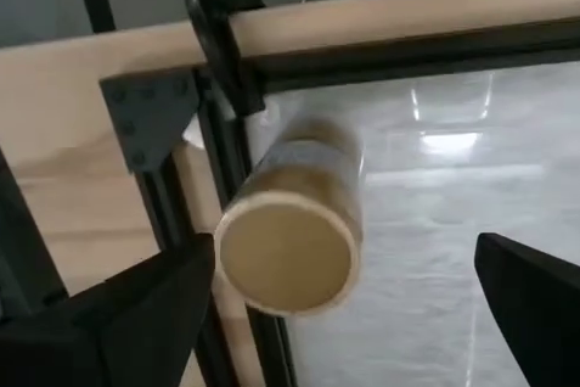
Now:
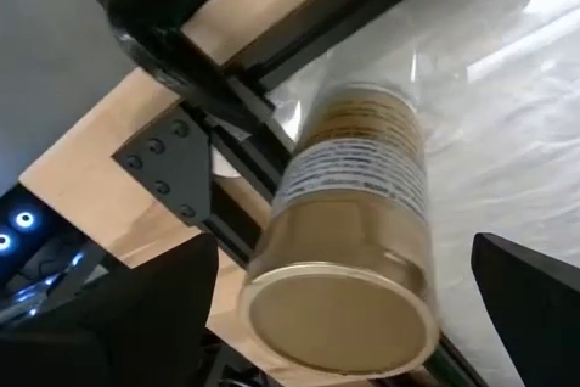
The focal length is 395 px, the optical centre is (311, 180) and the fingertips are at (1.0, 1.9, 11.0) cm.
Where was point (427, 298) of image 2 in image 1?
[359, 249]
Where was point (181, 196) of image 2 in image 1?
[141, 142]
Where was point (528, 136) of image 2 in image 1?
[419, 211]
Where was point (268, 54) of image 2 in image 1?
[280, 68]
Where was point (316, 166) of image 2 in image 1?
[305, 151]
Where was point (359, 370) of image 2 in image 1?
[277, 304]
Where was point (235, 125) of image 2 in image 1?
[231, 106]
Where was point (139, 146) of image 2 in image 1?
[130, 84]
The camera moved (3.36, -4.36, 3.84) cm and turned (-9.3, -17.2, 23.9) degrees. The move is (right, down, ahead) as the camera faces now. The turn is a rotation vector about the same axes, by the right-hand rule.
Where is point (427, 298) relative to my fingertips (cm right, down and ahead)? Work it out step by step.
Match in image 1: (359, 249)
Lens distortion: small
Without the rotation = (359, 249) rotated by (9.3, 17.2, -23.9) degrees = (496, 136)
Shift in y = 136 − 298 = -162 px
Pixels from centre = 136 − 180 = -44 px
Depth = (focal length × move down − pixels from centre × move ahead) / shift = (395 × (-4.36) − (-44) × 3.84) / (-162) = (-1722.2 − (-168.96)) / (-162) = -1553.24 / (-162) = 9.6 cm
Right of the camera = (x − centre x) × depth / focal length = (427 − 311) × 9.6 / 395 = 2.8 cm
Down from the camera = (y − centre y) × depth / focal length = (298 − 180) × 9.6 / 395 = 2.9 cm
Offset = (right, down, depth) − fingertips = (2.8, 2.9, 9.6) − (1.0, 1.9, 11.0) = (1.8, 1.0, -1.4) cm
Would closing now pinch that exact spot? yes
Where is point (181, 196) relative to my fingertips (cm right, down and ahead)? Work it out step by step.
Match in image 1: (141, 142)
Lens distortion: small
Without the rotation = (141, 142) rotated by (9.3, 17.2, -23.9) degrees = (251, 128)
Shift in x = 251 − 181 = 70 px
Pixels from centre = 251 − 311 = -60 px
Depth = (focal length × move right − pixels from centre × move ahead) / shift = (395 × 3.36 − (-60) × 3.84) / 70 = (1327.2 − (-230.4)) / 70 = 1557.6 / 70 = 22.3 cm
Right of the camera = (x − centre x) × depth / focal length = (181 − 311) × 22.3 / 395 = -7.3 cm
Down from the camera = (y − centre y) × depth / focal length = (196 − 180) × 22.3 / 395 = 0.9 cm
Offset = (right, down, depth) − fingertips = (-7.3, 0.9, 22.3) − (1.0, 1.9, 11.0) = (-8.3, -1.0, 11.3) cm
Would closing now pinch that exact spot? no
